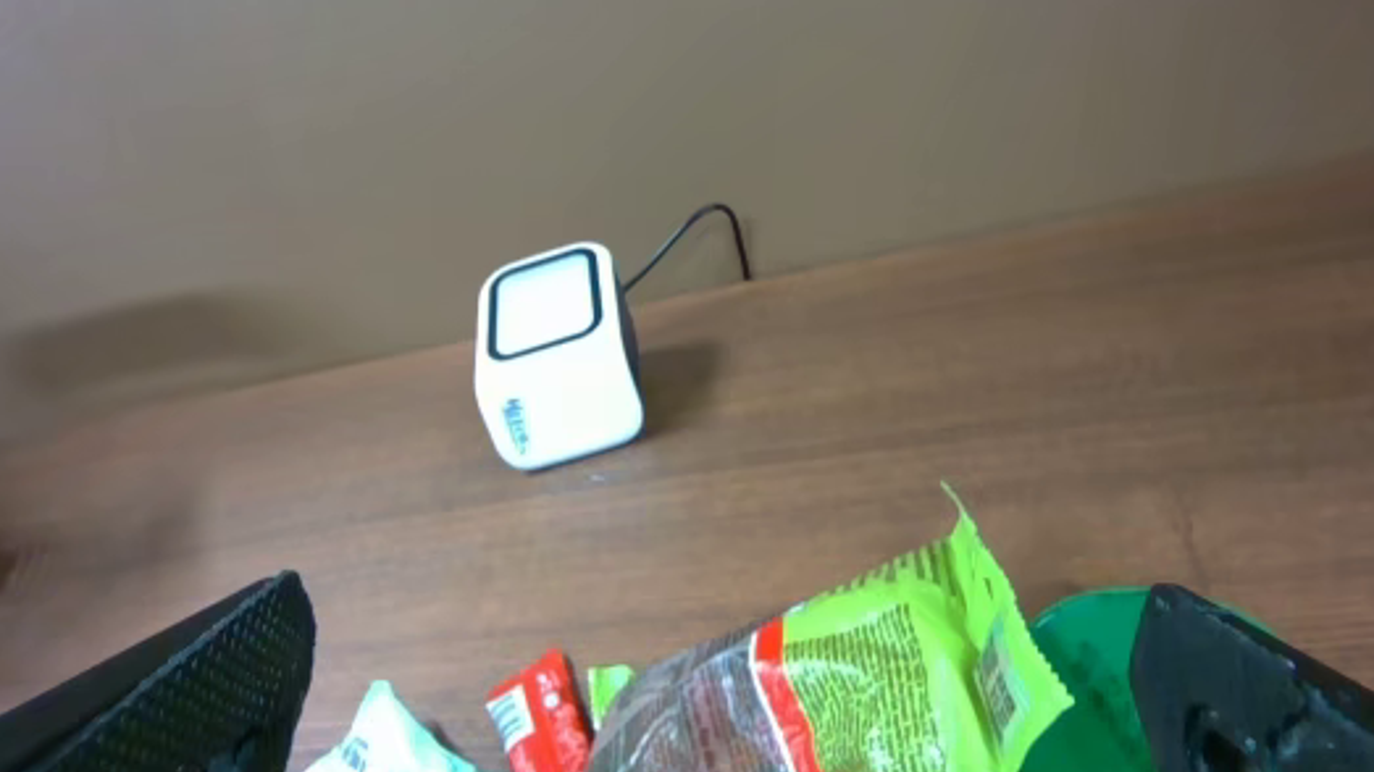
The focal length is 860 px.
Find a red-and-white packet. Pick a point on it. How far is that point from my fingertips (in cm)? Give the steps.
Where the fingertips would meet: at (720, 622), depth ≈ 9.5 cm
Red-and-white packet: at (534, 707), depth ≈ 33.0 cm
Ahead = object depth − fingertip depth = 33.0 − 9.5 = 23.5 cm
Right of the fingertips ≈ -7.3 cm
Down from the fingertips ≈ 12.0 cm
Straight-line distance = √(ahead² + right² + down²) = √(23.5² + (-7.3)² + 12.0²) = 27.4 cm
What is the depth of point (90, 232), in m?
0.711
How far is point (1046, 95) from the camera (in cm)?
55.1
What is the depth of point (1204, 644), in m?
0.081
